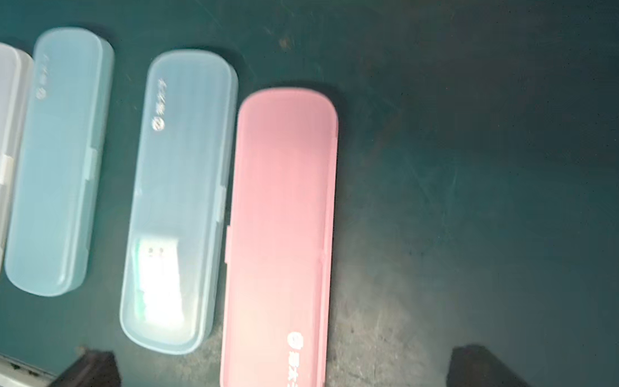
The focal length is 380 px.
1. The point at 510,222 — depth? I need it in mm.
256 mm, roughly.
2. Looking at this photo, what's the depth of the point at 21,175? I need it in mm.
313 mm.
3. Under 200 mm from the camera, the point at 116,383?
Yes
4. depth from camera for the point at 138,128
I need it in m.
Approximately 0.308 m.
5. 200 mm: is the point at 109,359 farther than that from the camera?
No
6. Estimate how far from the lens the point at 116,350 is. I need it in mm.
310 mm, roughly.
